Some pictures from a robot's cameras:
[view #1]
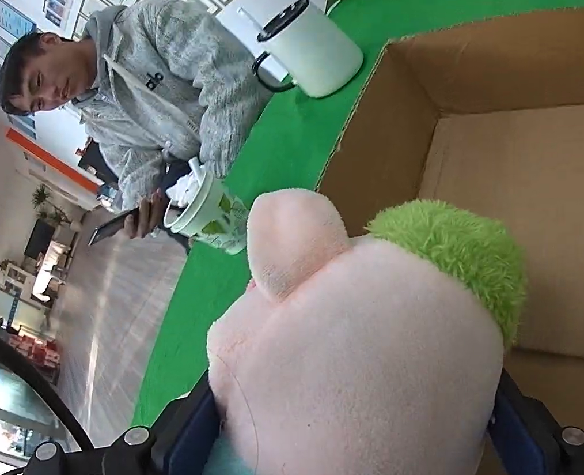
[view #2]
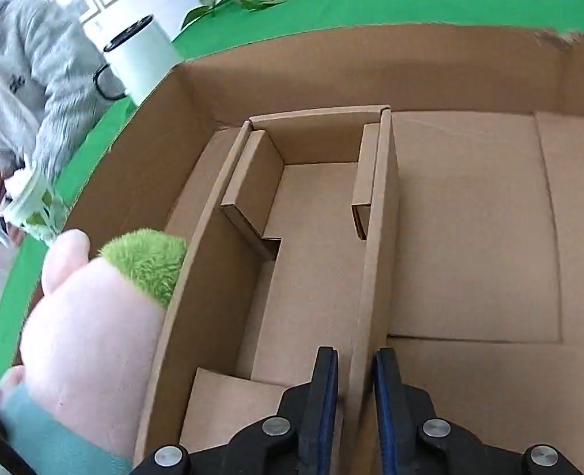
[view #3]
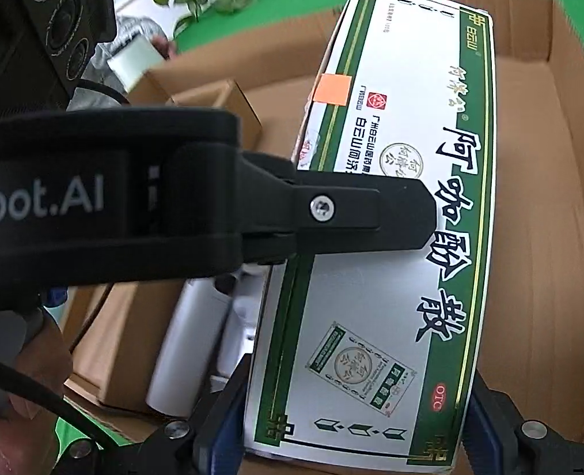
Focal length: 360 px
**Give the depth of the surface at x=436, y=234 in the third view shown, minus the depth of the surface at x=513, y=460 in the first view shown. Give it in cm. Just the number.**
3.8

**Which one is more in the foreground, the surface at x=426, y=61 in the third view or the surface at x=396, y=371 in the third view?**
surface at x=396, y=371 in the third view

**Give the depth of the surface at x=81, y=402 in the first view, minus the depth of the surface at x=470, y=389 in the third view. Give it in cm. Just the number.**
332.1

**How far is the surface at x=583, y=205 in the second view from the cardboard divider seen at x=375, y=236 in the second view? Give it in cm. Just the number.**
13.5

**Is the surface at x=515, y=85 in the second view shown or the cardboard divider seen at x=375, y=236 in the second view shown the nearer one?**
cardboard divider seen at x=375, y=236 in the second view shown

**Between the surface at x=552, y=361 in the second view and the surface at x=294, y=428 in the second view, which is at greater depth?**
surface at x=552, y=361 in the second view

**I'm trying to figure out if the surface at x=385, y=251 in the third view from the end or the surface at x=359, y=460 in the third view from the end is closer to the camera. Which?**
surface at x=359, y=460 in the third view from the end

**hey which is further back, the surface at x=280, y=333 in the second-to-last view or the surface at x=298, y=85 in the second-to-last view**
surface at x=298, y=85 in the second-to-last view

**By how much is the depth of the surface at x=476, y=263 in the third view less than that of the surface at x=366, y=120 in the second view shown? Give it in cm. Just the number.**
7.8

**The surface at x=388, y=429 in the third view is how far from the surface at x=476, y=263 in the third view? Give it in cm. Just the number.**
5.8

